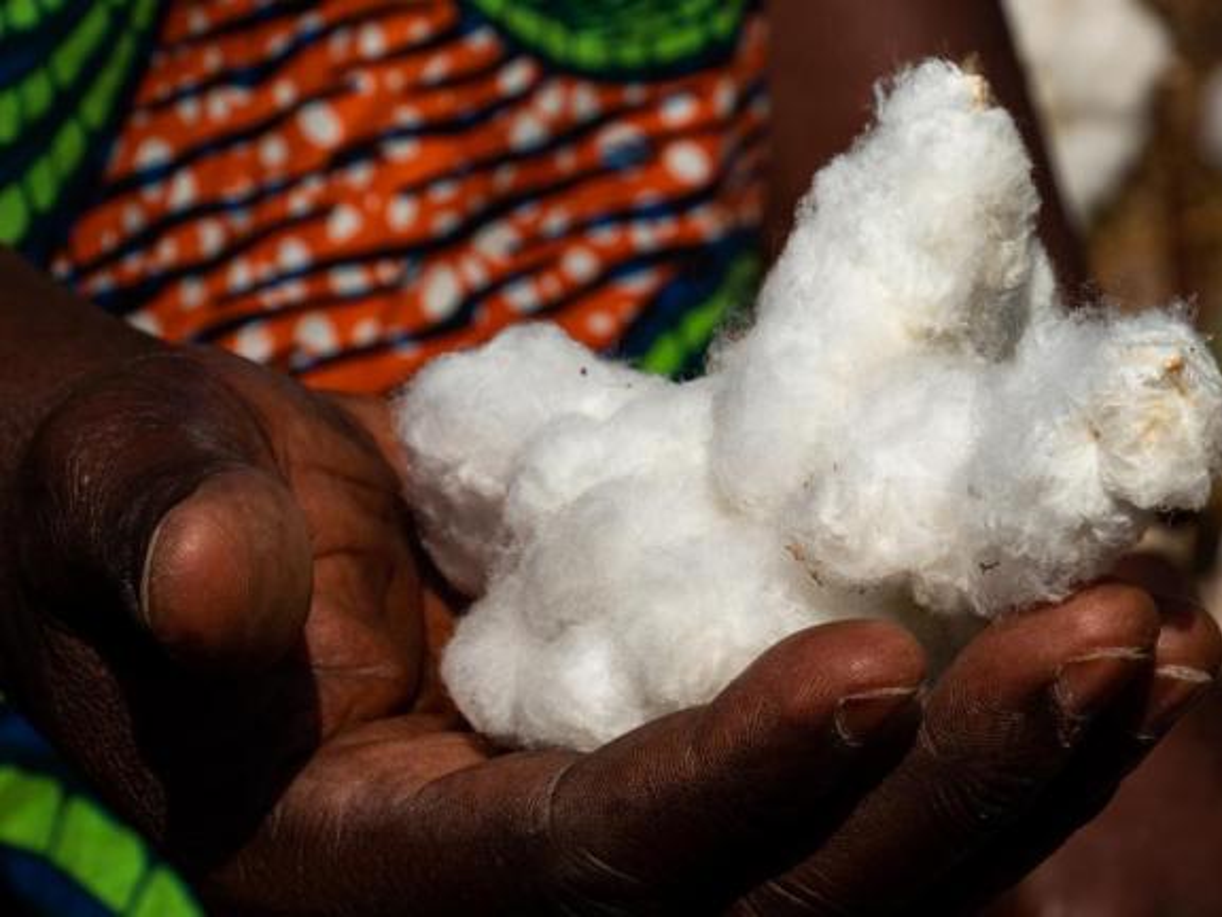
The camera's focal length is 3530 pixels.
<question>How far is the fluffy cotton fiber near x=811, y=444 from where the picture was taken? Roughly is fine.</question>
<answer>around 41 cm</answer>
